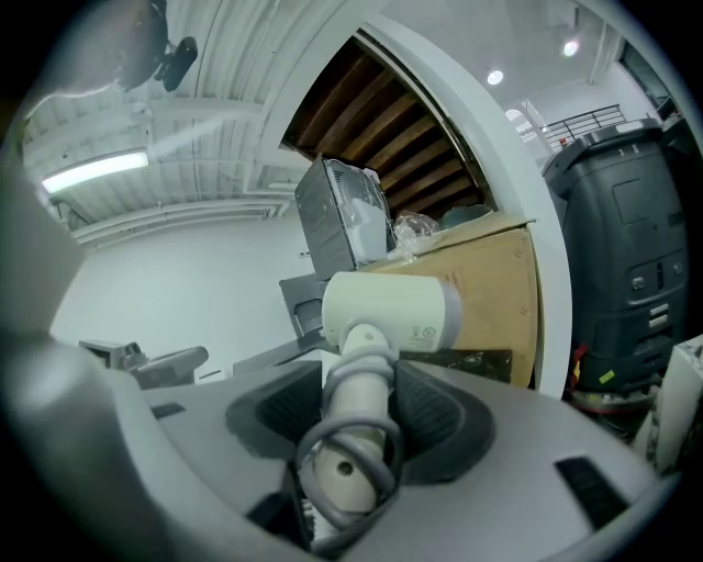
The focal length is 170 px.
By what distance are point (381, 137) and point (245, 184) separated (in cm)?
166.4

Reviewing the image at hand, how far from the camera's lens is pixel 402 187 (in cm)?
198.3

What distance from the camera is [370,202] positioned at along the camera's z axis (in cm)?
116.5

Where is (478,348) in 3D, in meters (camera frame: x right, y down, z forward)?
(0.299, 0.172, 0.333)

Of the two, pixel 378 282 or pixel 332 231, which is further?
pixel 332 231

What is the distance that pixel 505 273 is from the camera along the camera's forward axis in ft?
0.83

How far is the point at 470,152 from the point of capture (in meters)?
1.49

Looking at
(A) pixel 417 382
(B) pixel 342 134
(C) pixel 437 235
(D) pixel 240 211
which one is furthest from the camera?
(D) pixel 240 211

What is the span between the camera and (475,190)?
5.578 ft

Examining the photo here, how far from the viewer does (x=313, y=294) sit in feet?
8.75

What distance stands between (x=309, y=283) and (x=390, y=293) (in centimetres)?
267.2

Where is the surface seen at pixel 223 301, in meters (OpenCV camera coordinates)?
(-1.793, 0.310, 1.883)

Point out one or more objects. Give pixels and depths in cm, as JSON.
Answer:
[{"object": "hair dryer", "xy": [394, 311], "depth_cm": 12.0}]

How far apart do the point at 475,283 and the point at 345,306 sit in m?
0.31

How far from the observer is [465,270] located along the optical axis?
1.004ft

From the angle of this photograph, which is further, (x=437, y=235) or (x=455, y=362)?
(x=437, y=235)

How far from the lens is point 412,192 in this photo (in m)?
1.93

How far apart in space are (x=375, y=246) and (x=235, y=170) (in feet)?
6.91
